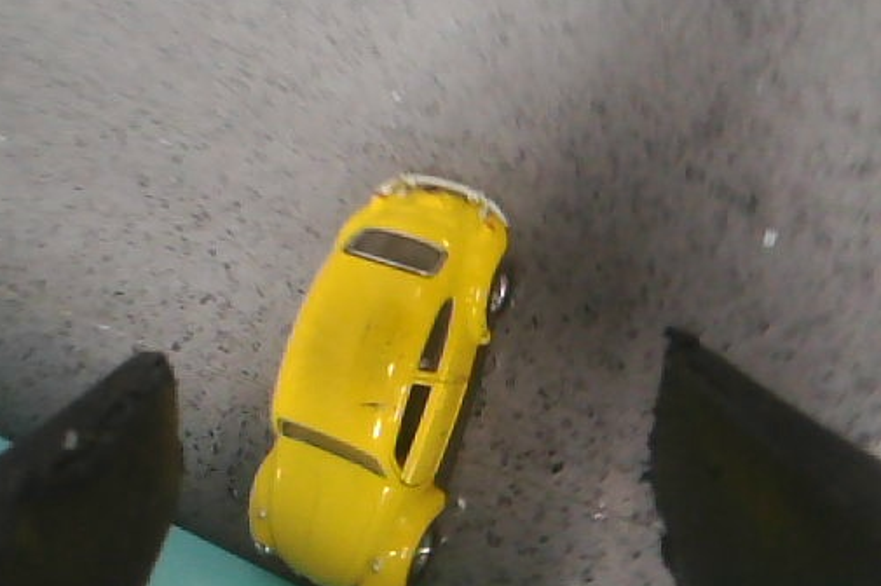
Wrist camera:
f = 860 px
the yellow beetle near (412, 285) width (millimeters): 44
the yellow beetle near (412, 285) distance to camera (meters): 0.20
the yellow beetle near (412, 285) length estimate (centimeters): 11
